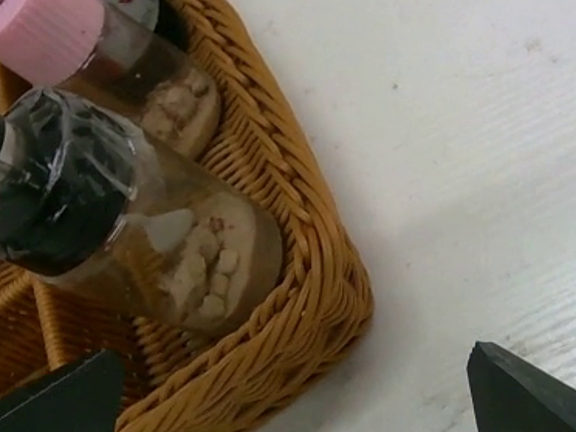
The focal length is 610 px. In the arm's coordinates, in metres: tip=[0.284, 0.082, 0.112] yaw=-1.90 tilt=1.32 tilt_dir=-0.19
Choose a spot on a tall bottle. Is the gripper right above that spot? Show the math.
Tall bottle: at (102, 212)
Where the gripper would land: (426, 421)
Error right in the image ≈ -0.060 m
Error up in the image ≈ 0.052 m
Image right, in the arm's axes = (cos(yaw), sin(yaw)) = (cos(-1.90), sin(-1.90)) = (-0.323, -0.946)
Image up, in the arm's axes = (-sin(yaw), cos(yaw)) = (0.946, -0.323)
Move = error right * image right + error up * image up = -0.060 * (-0.323, -0.946) + 0.052 * (0.946, -0.323) = (0.069, 0.040) m
New position = tip + move = (0.284, 0.082) + (0.069, 0.040) = (0.353, 0.122) m
Distance to move = sqrt(0.069^2 + 0.040^2) = 0.080 m
Lined up (within 0.02 m)? 0.080 >= 0.02, so no
